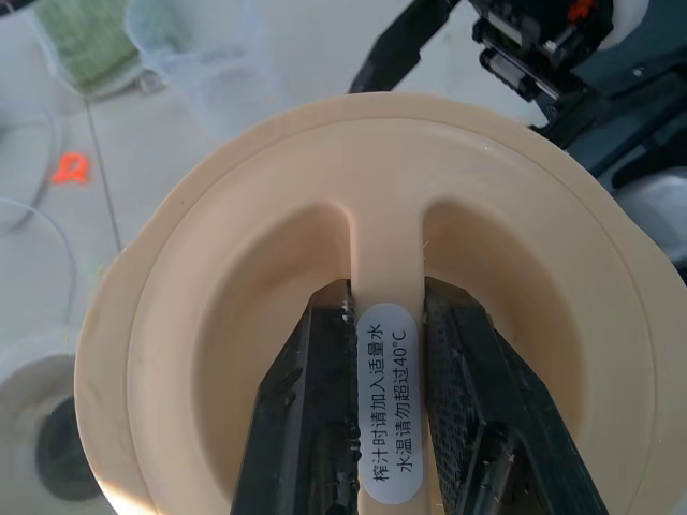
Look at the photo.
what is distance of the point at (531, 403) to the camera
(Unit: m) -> 0.061 meters.
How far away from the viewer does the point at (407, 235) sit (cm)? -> 9.3 centimeters.
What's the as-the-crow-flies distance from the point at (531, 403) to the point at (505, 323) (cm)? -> 4.8 centimeters.
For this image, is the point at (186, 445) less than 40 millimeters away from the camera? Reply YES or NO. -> NO.
